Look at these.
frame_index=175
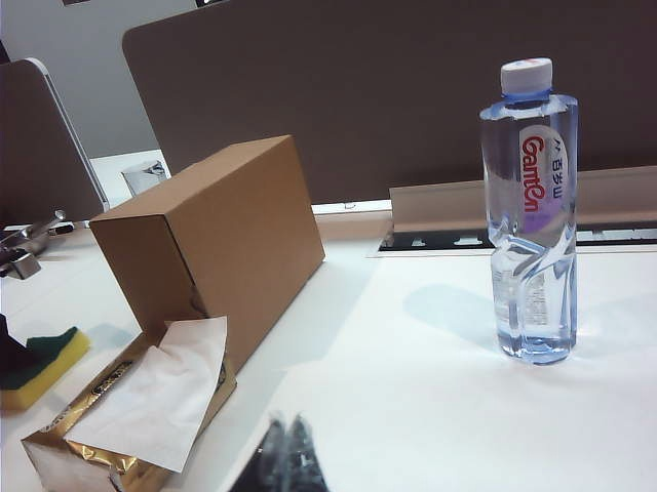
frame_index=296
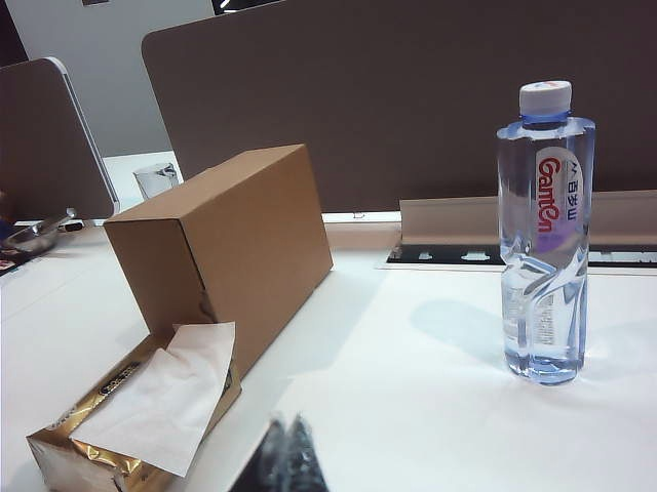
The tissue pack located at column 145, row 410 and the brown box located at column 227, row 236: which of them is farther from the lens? brown box
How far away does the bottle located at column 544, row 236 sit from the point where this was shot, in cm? 32.8
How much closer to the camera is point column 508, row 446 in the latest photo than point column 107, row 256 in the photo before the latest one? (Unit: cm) 9.4
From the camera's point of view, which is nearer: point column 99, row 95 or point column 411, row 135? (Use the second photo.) point column 411, row 135
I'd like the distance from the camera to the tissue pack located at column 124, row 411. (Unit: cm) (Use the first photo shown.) 35.2
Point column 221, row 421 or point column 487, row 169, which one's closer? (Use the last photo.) point column 221, row 421
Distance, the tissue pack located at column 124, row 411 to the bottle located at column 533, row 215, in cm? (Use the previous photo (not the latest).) 33.1
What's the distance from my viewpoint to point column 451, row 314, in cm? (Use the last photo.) 49.6
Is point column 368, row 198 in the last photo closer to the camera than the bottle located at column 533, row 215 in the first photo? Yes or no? no
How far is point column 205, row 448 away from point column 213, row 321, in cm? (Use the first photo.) 10.3
